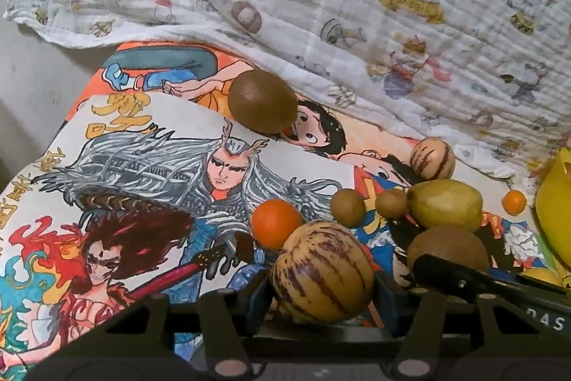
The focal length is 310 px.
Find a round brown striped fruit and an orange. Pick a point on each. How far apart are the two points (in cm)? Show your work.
Round brown striped fruit: pixel (323, 271), depth ≈ 12.9 cm
Orange: pixel (276, 218), depth ≈ 18.8 cm
Offset in the image plane ≈ 3.4 cm
Depth offset = 18.8 - 12.9 = 5.9 cm
Straight-line distance = √(offset in the image plane² + depth offset²) = √(3.4² + 5.9²) = 6.8 cm
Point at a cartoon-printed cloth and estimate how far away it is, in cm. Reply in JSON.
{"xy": [145, 180], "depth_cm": 18.9}
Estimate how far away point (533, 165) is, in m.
0.427
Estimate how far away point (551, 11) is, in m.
0.236
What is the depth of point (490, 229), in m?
0.319
